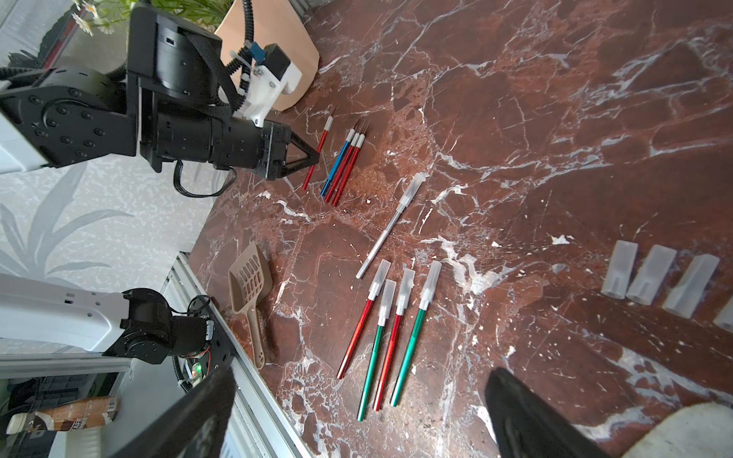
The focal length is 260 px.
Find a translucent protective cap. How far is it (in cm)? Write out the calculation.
Location: (385, 263)
Edge pixels: (370, 299), (387, 261)
Apparent size = sqrt((387 - 370)**2 + (299 - 261)**2) = 42 px
Actual size ~ 4.7 cm
Distance = focal length * actual size / apparent size = 260 * 4.7 / 42 = 29.1 cm
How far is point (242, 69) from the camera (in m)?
0.302
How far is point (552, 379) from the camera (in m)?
0.201
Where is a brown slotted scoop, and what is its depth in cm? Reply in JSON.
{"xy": [250, 279], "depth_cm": 47.0}
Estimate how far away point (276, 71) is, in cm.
31.2
